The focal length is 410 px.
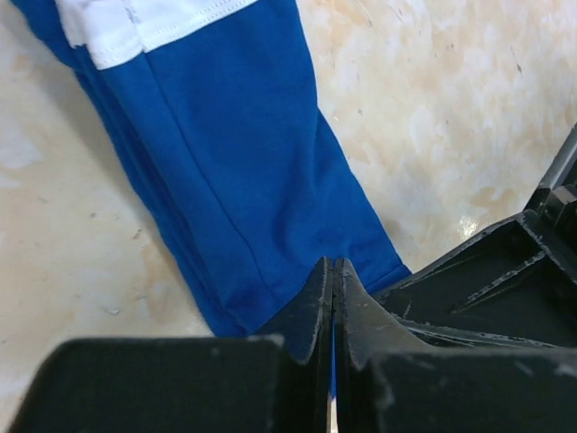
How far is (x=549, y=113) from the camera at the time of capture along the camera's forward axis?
1.024 ft

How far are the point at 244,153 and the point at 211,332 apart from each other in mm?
85

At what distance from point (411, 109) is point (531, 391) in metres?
0.235

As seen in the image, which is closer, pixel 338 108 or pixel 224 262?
pixel 224 262

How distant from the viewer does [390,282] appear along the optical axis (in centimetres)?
21.7

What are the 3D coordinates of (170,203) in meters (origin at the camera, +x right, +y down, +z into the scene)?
(-0.049, -0.006, 0.178)

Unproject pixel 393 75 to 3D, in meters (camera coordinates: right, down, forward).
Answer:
(0.063, -0.084, 0.235)

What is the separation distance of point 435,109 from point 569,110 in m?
0.170

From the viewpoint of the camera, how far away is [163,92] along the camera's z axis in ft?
0.546

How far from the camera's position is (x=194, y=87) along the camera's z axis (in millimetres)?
172

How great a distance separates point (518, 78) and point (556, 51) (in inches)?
2.42

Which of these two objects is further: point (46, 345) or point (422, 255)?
point (422, 255)

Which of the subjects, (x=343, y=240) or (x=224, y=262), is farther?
(x=343, y=240)

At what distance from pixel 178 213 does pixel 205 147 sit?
0.100 ft

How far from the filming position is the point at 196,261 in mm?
184

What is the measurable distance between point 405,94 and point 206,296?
16.3 centimetres

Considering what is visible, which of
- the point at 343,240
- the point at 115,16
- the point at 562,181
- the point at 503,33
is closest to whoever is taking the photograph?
the point at 115,16

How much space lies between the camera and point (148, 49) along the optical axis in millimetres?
159

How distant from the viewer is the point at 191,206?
0.564 feet

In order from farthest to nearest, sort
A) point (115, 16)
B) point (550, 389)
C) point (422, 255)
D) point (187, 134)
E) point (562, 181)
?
point (562, 181) > point (422, 255) > point (187, 134) > point (115, 16) > point (550, 389)

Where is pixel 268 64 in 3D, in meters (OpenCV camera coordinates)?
(-0.008, -0.068, 0.183)

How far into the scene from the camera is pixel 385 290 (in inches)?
7.43

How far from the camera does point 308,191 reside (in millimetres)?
197
